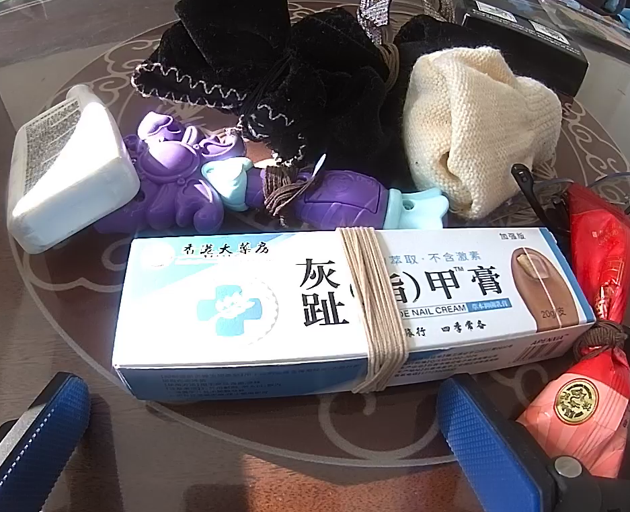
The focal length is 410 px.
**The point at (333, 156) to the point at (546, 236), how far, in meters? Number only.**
0.080

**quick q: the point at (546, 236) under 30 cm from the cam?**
yes

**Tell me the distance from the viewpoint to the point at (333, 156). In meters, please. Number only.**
0.135

